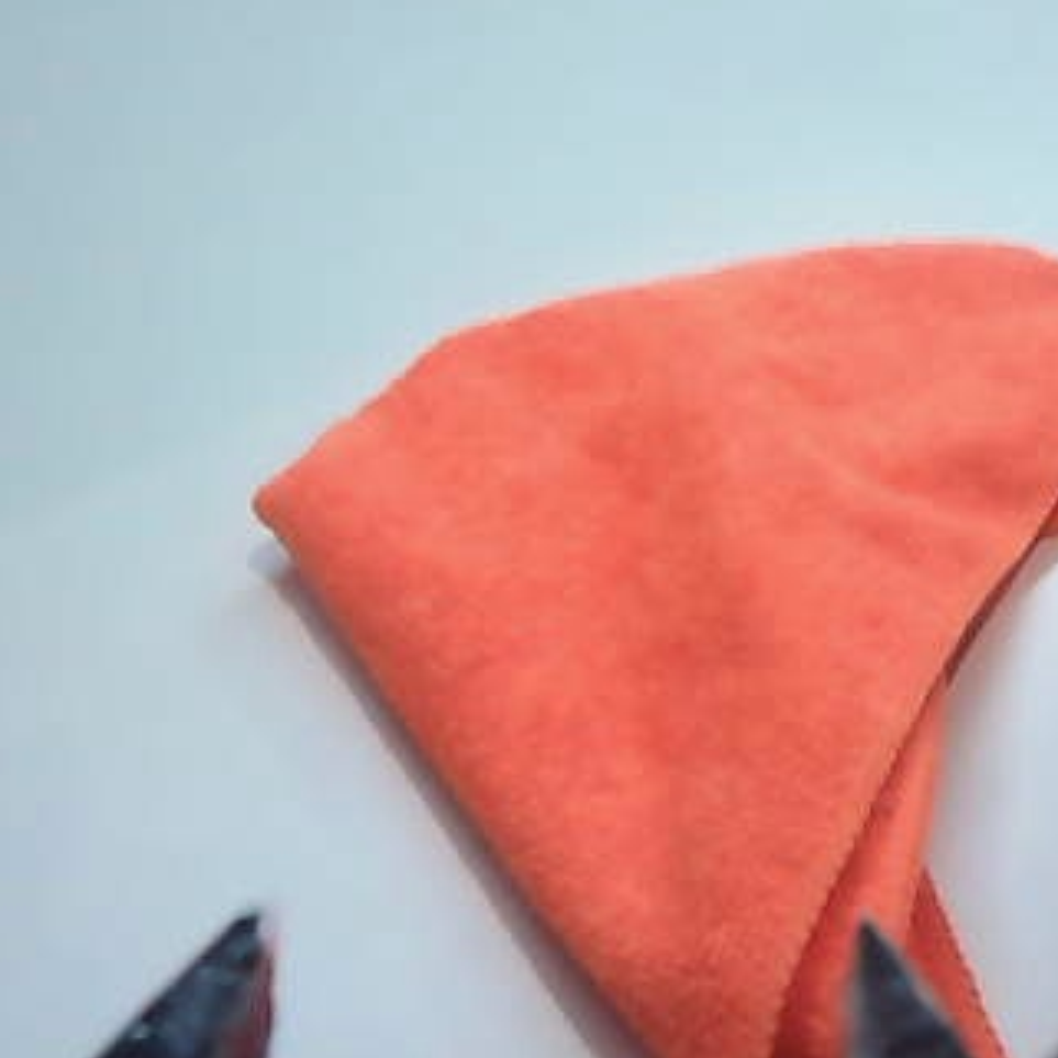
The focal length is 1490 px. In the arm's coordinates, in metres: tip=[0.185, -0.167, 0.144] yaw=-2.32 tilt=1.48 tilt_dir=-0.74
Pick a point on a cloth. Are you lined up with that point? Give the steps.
Cloth: at (664, 545)
Going straight down, the gripper lands: below the picture
Offset right in the picture ≈ -0.006 m
Offset up in the picture ≈ 0.159 m
Picture right, in the arm's axes = (cos(yaw), sin(yaw)) = (cos(-2.32), sin(-2.32)) = (-0.681, -0.732)
Picture up, in the arm's axes = (-sin(yaw), cos(yaw)) = (0.732, -0.681)
Move = offset right * picture right + offset up * picture up = -0.006 * (-0.681, -0.732) + 0.159 * (0.732, -0.681) = (0.120, -0.104) m
Goal = tip + move = (0.185, -0.167) + (0.120, -0.104) = (0.305, -0.271) m
Length of the move = sqrt(0.120^2 + (-0.104)^2) = 0.159 m
Lined up (within 0.02 m)? 0.159 >= 0.02, so no
